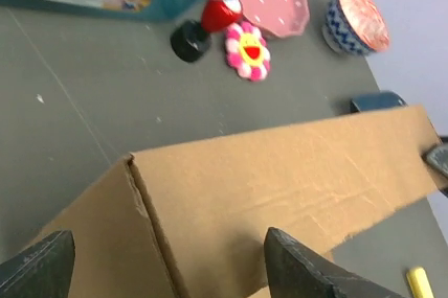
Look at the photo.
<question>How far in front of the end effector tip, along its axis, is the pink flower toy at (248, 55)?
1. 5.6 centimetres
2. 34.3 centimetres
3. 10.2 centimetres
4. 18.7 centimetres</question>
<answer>2.</answer>
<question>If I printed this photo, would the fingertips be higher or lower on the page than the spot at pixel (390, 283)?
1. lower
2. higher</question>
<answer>2.</answer>
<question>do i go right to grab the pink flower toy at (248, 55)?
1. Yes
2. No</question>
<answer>1.</answer>
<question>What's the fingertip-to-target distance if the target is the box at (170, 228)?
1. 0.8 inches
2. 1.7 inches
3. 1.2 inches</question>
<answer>1.</answer>
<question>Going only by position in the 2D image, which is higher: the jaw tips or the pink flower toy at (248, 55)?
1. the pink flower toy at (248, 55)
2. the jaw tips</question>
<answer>1.</answer>
